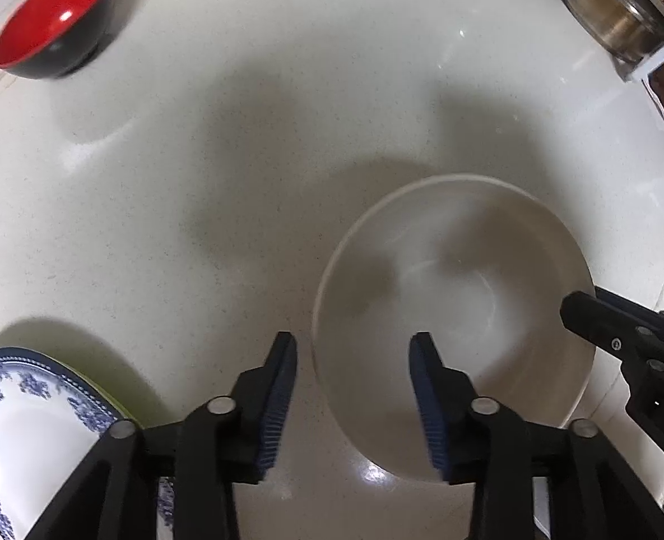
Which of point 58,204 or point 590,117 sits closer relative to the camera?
point 58,204

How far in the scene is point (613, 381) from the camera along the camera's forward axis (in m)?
0.199

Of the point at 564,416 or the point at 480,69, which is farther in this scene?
the point at 480,69

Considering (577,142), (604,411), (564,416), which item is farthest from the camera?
(577,142)

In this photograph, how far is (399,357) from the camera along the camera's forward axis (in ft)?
0.579

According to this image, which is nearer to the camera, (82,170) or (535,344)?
(535,344)

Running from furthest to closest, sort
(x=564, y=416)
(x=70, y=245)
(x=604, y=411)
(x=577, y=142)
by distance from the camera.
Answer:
(x=577, y=142)
(x=604, y=411)
(x=70, y=245)
(x=564, y=416)

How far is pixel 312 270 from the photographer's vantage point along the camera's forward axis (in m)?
0.189

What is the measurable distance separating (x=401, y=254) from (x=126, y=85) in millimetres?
227

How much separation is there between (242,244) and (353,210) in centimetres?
6.6

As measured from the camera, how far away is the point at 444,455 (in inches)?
2.64

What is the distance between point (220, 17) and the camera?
210mm

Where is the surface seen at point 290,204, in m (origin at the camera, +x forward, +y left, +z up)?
(0.193, 0.024, 0.037)

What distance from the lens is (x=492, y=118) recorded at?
8.63 inches

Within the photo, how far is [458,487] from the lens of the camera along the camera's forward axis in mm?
177

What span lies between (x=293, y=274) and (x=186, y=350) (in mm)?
74

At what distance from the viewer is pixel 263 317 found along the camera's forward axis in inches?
7.17

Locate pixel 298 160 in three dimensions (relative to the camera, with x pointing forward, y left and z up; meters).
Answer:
(0.197, 0.020, 0.065)

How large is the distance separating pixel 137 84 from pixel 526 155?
29.3 centimetres

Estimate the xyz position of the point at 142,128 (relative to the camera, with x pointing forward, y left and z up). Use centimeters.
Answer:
(19.0, 12.7, 9.1)

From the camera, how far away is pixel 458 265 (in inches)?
6.97

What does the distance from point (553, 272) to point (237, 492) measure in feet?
0.680

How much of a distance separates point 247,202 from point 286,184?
0.080 feet
